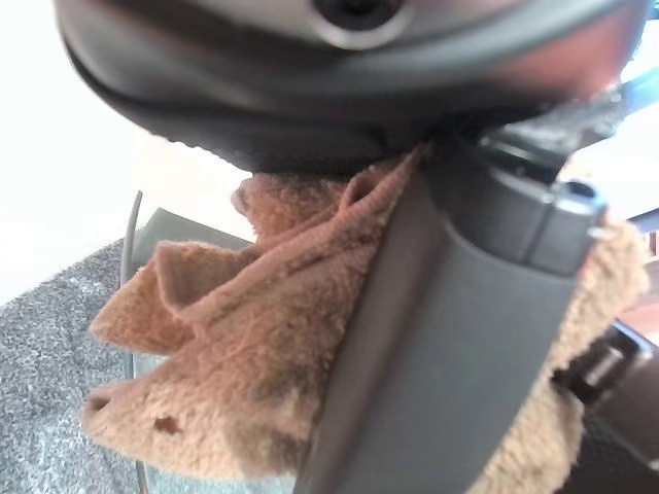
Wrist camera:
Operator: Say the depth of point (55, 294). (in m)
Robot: 0.442 metres
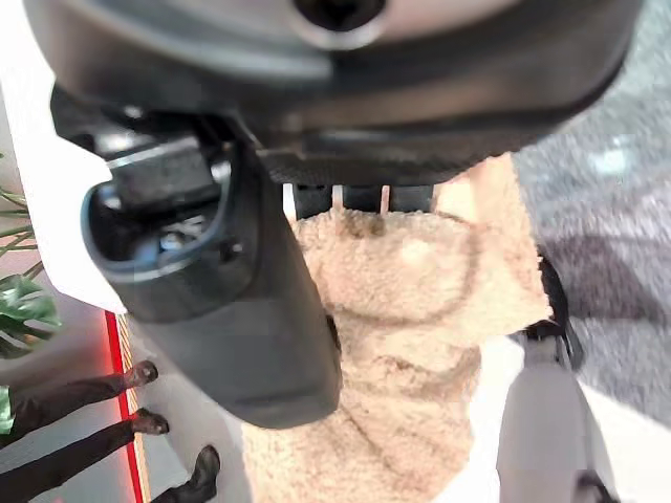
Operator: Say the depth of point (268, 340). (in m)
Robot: 0.087 metres
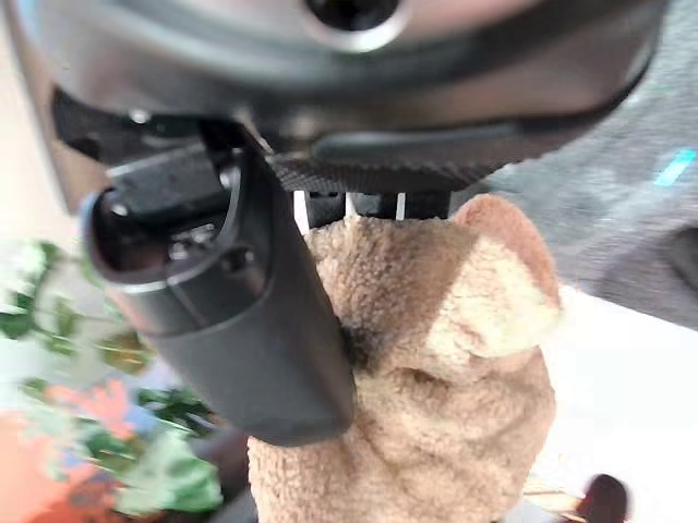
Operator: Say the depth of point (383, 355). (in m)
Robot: 0.096 metres
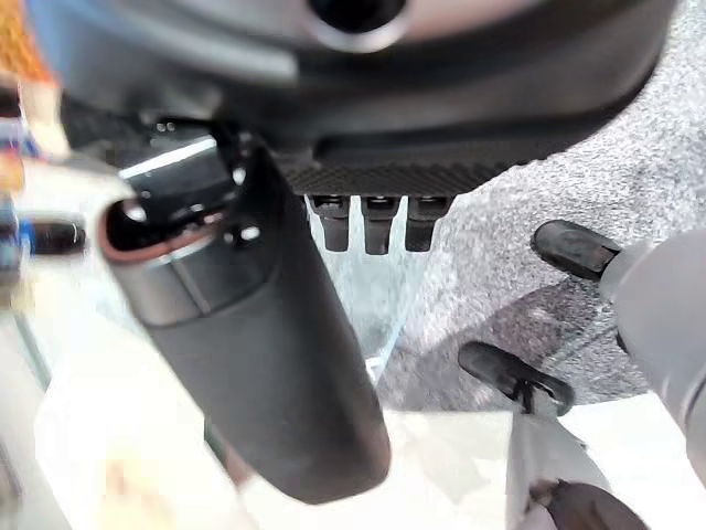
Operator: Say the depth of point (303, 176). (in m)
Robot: 0.079 metres
